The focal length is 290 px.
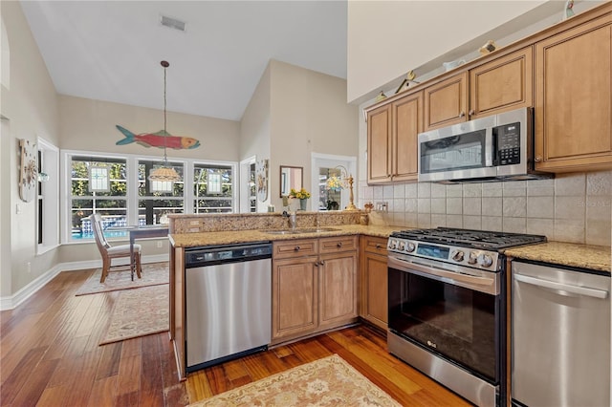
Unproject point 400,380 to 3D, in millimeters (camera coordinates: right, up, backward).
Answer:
(654, -1231, -1988)

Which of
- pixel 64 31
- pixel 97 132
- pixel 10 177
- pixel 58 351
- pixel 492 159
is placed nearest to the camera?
pixel 492 159

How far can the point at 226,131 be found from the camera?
21.6 ft

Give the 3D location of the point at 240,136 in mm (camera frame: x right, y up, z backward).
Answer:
(-1528, 1573, -6684)

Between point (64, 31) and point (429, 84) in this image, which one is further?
point (64, 31)

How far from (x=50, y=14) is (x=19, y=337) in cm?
407

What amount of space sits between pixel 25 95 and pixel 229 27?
2.89 metres

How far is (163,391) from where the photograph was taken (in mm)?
1874

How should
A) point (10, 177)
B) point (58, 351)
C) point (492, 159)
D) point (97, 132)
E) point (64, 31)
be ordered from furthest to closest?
point (97, 132) → point (64, 31) → point (10, 177) → point (58, 351) → point (492, 159)

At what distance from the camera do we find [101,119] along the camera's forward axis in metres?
5.42

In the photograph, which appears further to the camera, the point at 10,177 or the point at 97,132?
the point at 97,132

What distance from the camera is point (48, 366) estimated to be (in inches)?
84.5

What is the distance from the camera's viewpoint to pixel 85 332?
2.73 m

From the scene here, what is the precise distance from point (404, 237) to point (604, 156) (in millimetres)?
1197

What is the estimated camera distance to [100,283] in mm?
4309

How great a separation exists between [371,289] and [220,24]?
14.1ft

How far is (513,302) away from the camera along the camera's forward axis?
5.29 feet

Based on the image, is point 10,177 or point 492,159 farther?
point 10,177

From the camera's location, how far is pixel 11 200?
3.41 m

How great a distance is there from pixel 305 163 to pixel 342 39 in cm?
222

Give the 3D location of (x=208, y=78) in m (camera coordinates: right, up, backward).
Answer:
(-1.81, 2.33, -5.35)

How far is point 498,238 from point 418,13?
225 centimetres

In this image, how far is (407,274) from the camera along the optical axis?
218 centimetres
